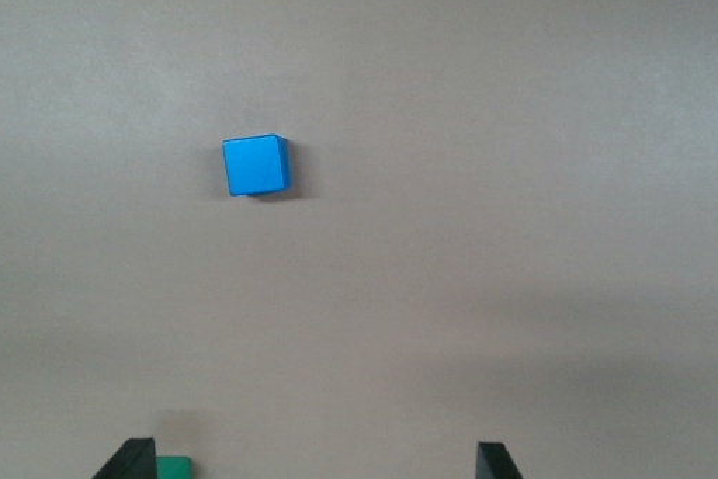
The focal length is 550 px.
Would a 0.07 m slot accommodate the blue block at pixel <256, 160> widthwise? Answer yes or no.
Yes
